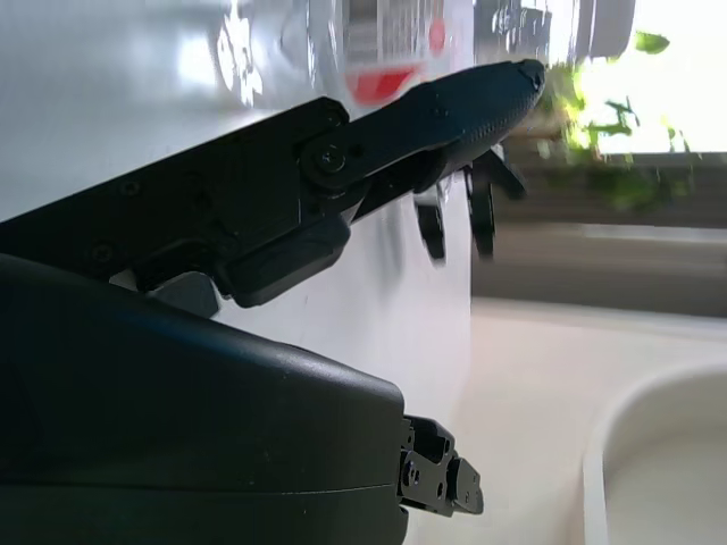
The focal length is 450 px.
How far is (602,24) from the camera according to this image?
163 millimetres

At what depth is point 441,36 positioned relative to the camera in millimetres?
175

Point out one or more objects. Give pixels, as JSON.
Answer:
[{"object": "bottle", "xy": [387, 40]}]
